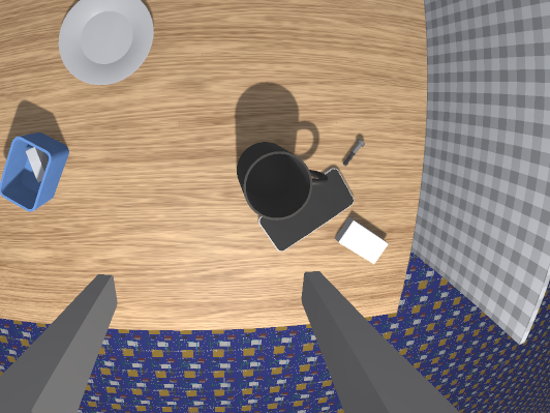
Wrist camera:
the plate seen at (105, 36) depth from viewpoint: 16.7 inches.
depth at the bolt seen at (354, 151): 21.5 inches.
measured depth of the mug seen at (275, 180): 21.3 inches.
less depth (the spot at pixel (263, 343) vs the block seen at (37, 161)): The block seen at (37, 161).
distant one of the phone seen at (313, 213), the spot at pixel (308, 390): The spot at pixel (308, 390).
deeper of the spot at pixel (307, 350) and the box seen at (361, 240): The spot at pixel (307, 350).
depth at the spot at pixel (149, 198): 20.3 inches.
